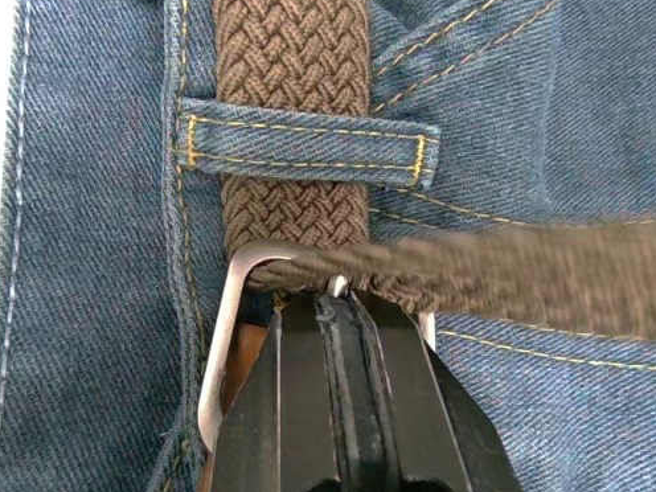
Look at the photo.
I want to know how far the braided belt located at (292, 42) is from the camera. roughly 9.7 centimeters
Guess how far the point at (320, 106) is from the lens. roughly 9.8 centimeters
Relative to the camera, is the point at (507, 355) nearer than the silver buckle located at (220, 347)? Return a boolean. false
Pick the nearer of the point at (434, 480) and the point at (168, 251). the point at (434, 480)
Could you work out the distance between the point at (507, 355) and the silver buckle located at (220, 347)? roughly 6.1 centimeters
